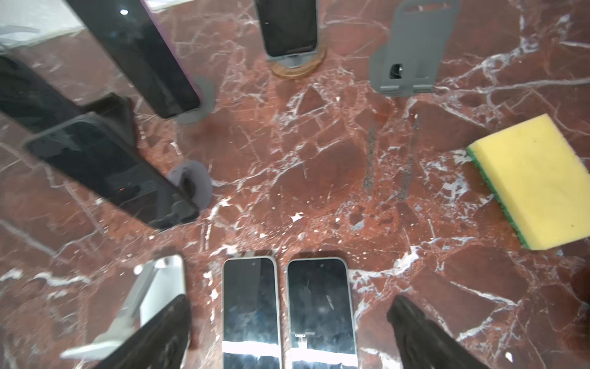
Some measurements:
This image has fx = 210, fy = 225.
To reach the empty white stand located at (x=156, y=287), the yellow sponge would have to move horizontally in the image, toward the left.
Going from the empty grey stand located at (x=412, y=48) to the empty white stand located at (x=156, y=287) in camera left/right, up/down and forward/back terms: 31.4 cm left, 27.0 cm down and 5.5 cm forward.
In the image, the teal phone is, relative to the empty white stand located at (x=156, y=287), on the right.
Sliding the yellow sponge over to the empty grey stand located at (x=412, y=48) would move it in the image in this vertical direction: up.
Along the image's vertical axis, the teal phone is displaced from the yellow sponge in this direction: up.
